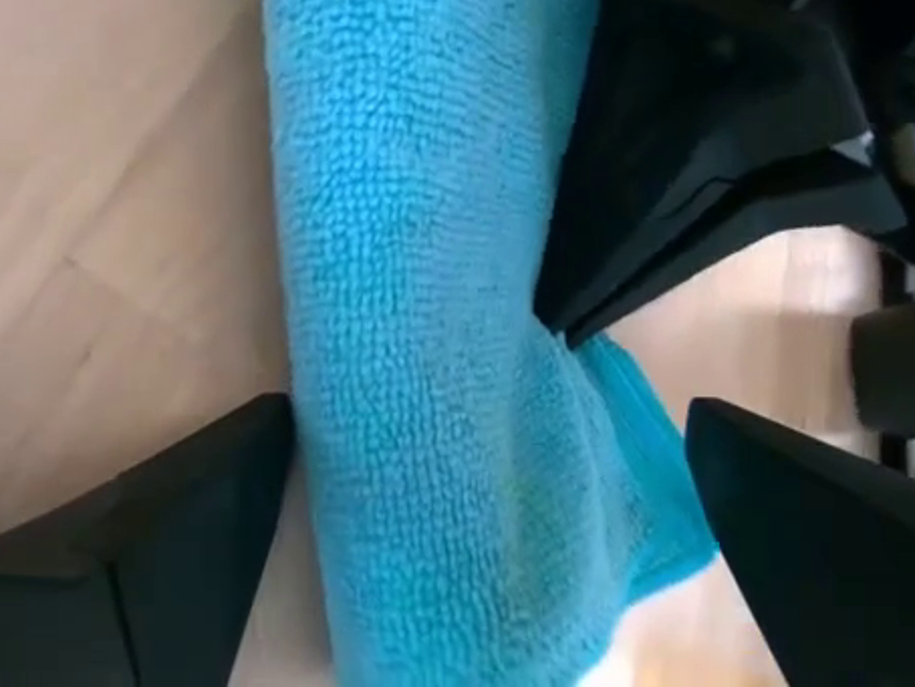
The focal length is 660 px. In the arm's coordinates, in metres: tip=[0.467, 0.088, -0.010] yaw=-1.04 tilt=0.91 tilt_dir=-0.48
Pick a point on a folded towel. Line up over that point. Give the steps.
Folded towel: at (434, 325)
Spot straight below the gripper: (474, 432)
Gap right in the image: about -0.012 m
Gap up in the image: about 0.017 m
Image right, in the arm's axes = (cos(yaw), sin(yaw)) = (cos(-1.04), sin(-1.04)) = (0.506, -0.862)
Image up, in the arm's axes = (-sin(yaw), cos(yaw)) = (0.862, 0.506)
Move = gap right * image right + gap up * image up = -0.012 * (0.506, -0.862) + 0.017 * (0.862, 0.506) = (0.009, 0.019) m
Goal = tip + move = (0.467, 0.088) + (0.009, 0.019) = (0.476, 0.107) m
Length of the move = sqrt(0.009^2 + 0.019^2) = 0.021 m
Lined up to begin with (within 0.02 m)? 0.021 >= 0.02, so no
